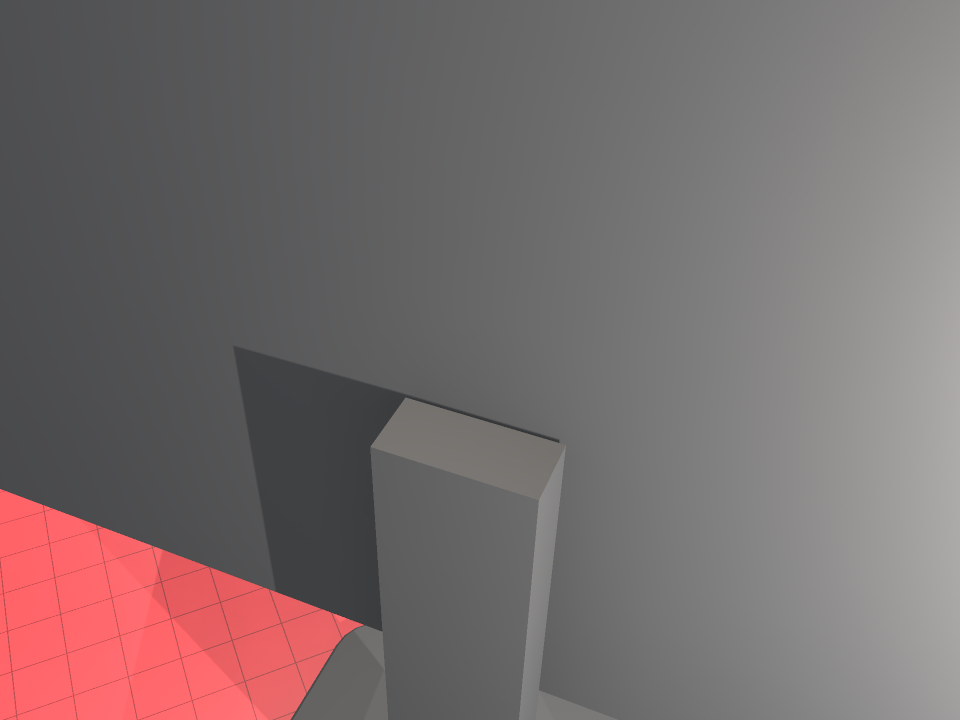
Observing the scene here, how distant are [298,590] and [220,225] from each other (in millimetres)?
179

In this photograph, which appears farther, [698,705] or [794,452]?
[698,705]

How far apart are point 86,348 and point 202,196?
10.6 centimetres

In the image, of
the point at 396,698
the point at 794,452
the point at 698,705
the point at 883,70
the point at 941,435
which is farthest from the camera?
the point at 396,698

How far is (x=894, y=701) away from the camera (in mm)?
317

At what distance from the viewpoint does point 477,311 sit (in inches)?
11.32

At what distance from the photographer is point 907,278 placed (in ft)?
0.76

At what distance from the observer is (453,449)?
301mm

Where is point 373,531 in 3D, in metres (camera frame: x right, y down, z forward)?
(-0.040, 0.065, 0.372)

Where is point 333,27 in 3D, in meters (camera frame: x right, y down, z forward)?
(-0.037, -0.085, 0.250)

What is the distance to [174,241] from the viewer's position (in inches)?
12.59

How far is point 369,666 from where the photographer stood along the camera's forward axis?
0.55 meters

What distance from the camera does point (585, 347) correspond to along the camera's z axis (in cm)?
28.0

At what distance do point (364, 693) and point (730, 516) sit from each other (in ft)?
1.01

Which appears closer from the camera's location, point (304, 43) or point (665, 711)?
point (304, 43)

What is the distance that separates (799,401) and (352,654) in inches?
14.44

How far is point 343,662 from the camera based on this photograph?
0.55m

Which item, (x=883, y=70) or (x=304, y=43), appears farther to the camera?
(x=304, y=43)

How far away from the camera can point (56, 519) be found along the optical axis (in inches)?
25.16

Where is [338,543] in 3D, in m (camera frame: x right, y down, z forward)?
(-0.056, 0.072, 0.386)

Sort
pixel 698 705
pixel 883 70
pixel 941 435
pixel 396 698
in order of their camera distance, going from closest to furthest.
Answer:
pixel 883 70, pixel 941 435, pixel 698 705, pixel 396 698

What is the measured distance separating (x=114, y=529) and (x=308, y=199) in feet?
0.77

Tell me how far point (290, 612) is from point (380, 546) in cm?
28.4
